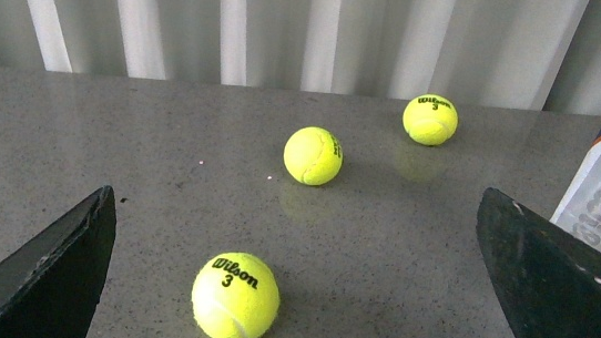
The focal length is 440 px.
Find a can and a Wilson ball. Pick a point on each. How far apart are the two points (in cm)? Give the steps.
Can: at (588, 196), depth ≈ 30.6 cm
Wilson ball: at (235, 297), depth ≈ 32.1 cm
Offset across the image ≈ 25.8 cm
Depth offset = 32.1 - 30.6 = 1.5 cm
Straight-line distance = √(offset across the image² + depth offset²) = √(25.8² + 1.5²) = 25.8 cm
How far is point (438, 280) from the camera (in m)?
0.407
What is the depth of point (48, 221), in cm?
44.7
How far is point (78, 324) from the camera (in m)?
0.083
